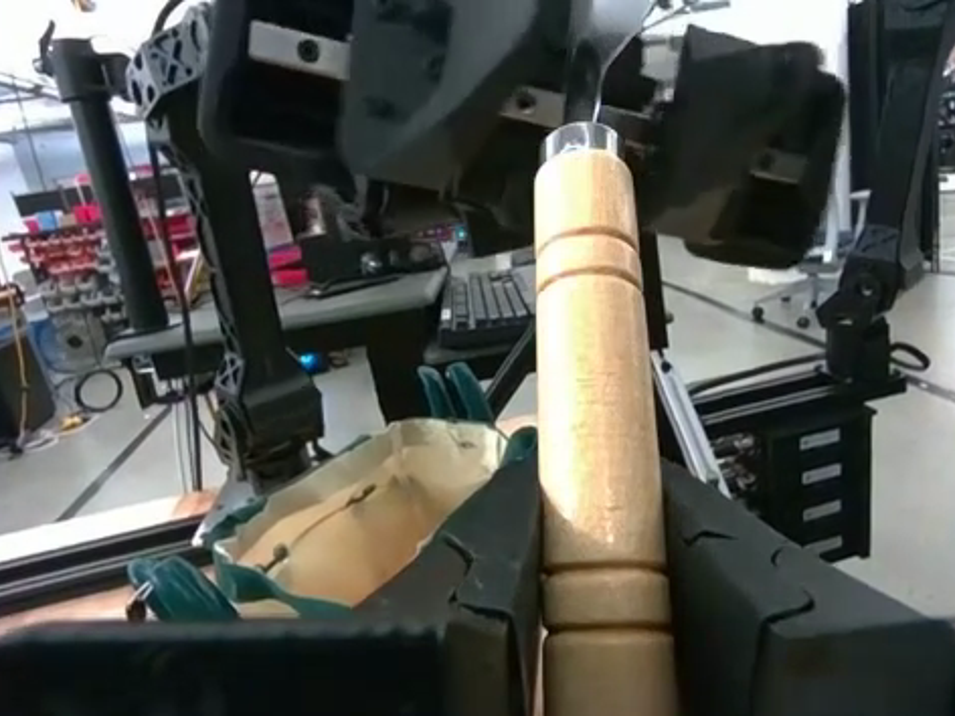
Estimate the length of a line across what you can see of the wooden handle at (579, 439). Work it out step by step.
Real size ≈ 1.7 cm
Edges: (538, 440), (654, 438)
Size in pixels = √((654 − 538)² + (440 − 438)²) = 116 px
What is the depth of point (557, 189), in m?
0.11
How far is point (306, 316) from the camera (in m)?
0.99
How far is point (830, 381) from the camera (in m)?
0.76
